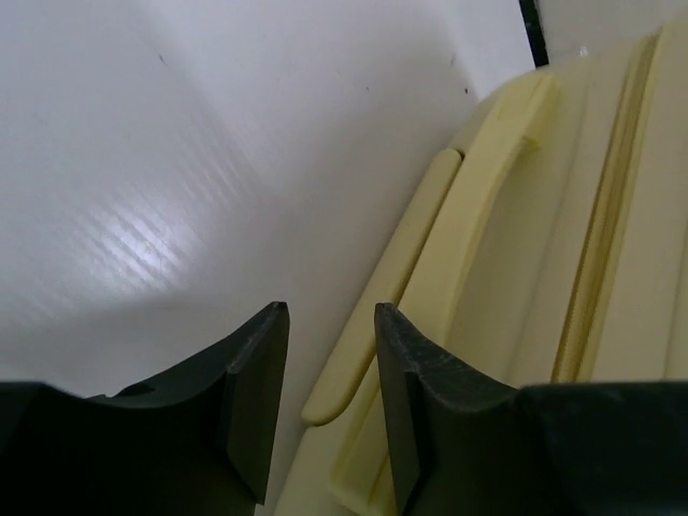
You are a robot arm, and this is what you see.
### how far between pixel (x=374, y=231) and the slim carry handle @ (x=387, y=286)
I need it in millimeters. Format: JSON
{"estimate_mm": 53}

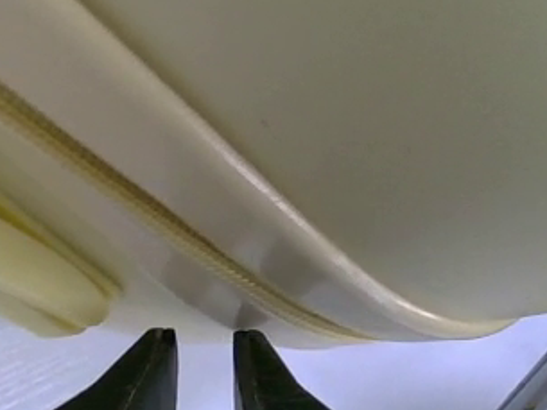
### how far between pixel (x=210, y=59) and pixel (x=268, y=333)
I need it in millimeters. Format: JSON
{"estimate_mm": 69}

